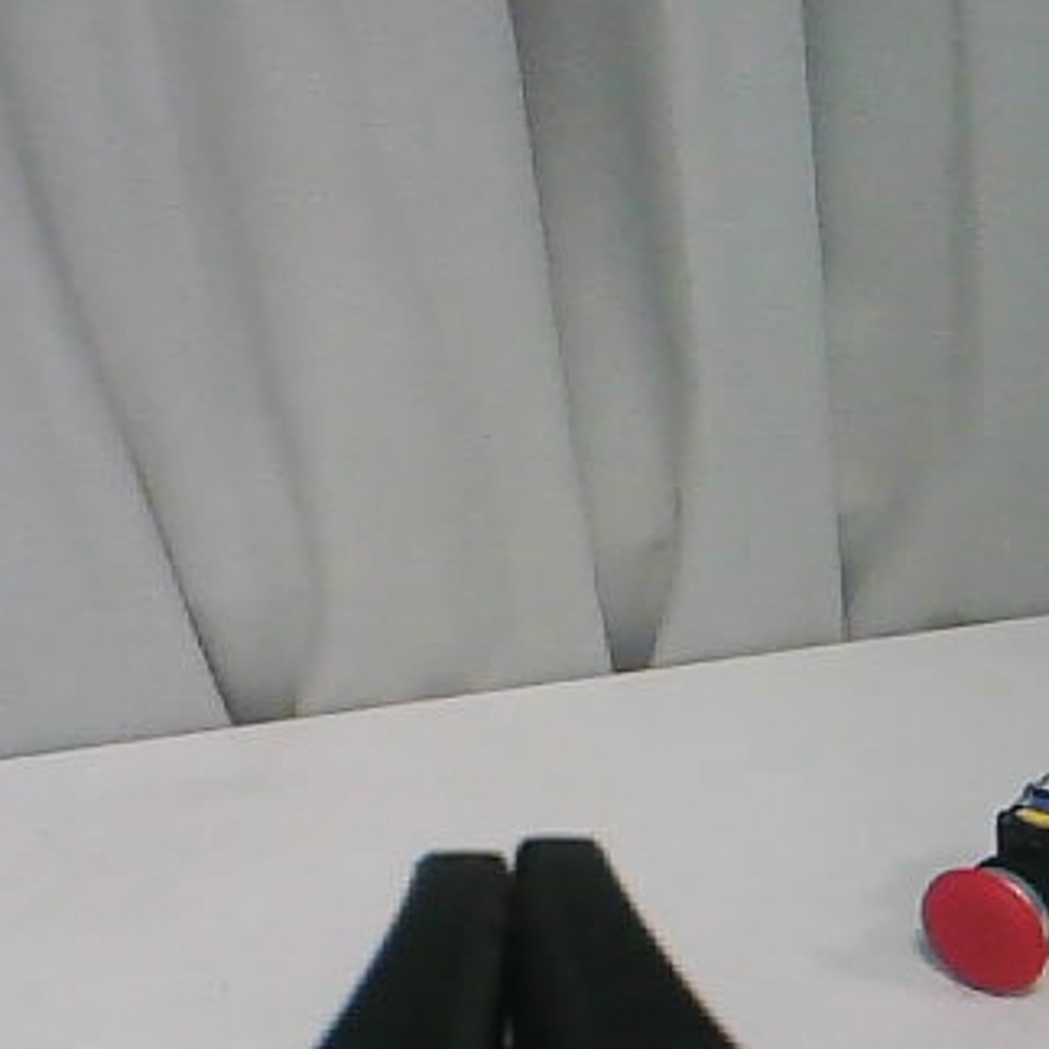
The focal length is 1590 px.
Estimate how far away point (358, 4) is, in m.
0.571
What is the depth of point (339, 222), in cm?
60.5
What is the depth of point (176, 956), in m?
0.547
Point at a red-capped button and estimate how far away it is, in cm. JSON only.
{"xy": [985, 920], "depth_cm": 46.3}
